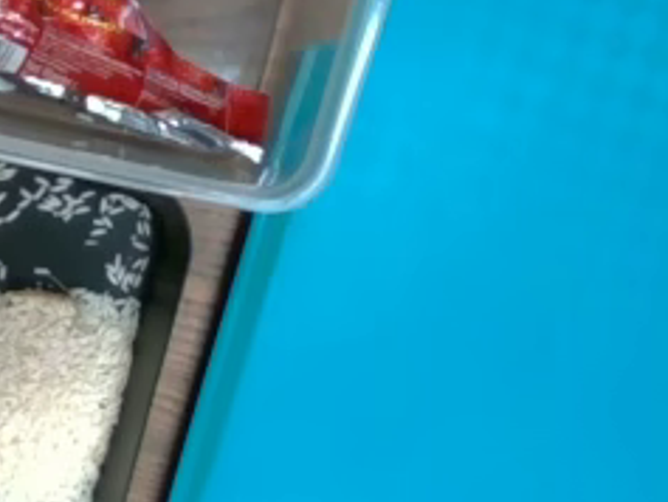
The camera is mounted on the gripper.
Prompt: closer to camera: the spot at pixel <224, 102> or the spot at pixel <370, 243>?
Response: spot at pixel <224, 102>

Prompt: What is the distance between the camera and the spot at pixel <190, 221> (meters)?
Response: 0.363

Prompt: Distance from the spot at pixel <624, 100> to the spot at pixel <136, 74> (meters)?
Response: 0.204

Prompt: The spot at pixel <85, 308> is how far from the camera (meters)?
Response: 0.354

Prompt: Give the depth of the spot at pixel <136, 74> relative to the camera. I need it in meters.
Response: 0.325

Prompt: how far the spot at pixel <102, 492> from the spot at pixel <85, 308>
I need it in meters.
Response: 0.077

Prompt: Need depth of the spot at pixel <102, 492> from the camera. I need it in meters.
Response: 0.364

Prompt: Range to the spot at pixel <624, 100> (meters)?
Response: 0.402

